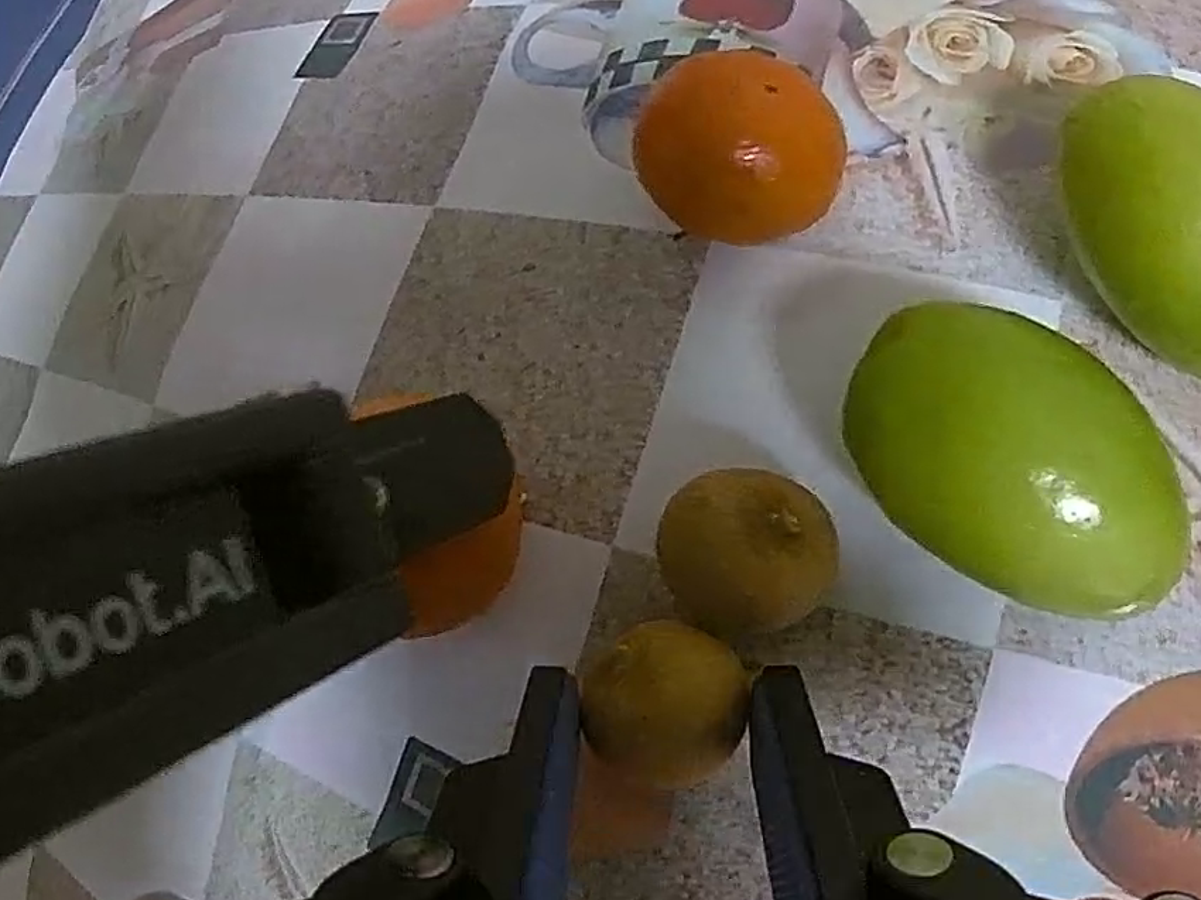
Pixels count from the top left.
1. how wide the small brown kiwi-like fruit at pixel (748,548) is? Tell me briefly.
Around 2.6 cm, I'd say.
